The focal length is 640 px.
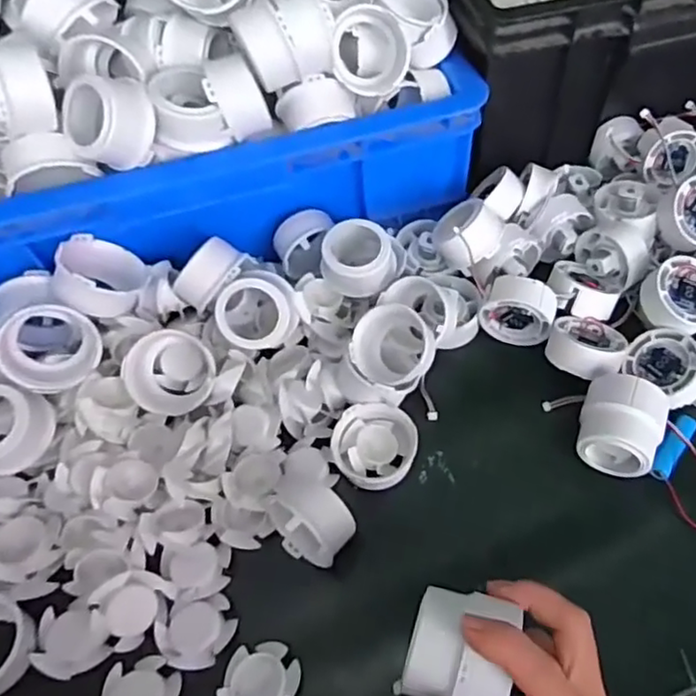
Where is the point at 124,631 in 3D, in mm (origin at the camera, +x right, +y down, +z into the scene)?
(-117, 156, 380)

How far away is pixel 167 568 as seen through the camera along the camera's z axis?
15.85 inches

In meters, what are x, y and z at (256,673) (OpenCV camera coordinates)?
(-0.045, 0.176, 0.361)

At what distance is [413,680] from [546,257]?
33.9cm

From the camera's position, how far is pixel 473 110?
445mm

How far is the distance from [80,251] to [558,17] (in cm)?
35.6

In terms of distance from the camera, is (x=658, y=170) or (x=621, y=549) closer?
(x=621, y=549)

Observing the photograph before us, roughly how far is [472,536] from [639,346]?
178 mm

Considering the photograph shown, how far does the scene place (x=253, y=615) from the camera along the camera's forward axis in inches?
15.32

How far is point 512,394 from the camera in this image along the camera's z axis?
1.478ft

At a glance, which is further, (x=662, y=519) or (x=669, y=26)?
(x=669, y=26)

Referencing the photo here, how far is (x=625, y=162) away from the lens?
0.52m

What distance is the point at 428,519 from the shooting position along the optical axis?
16.11 inches

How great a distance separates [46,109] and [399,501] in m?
0.31

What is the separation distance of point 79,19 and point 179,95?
0.07m

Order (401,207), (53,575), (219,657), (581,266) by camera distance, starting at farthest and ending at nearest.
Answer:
(401,207), (581,266), (53,575), (219,657)

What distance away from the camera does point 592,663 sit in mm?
293

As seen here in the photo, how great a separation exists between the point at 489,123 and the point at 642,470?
12.25 inches

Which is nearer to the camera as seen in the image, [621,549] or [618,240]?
[621,549]

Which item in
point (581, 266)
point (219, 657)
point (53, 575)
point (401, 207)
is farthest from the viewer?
point (401, 207)

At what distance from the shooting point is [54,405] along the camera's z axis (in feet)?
1.48

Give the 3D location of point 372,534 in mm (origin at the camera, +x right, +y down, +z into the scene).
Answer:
(20, 119, 410)

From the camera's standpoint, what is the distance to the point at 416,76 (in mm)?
462
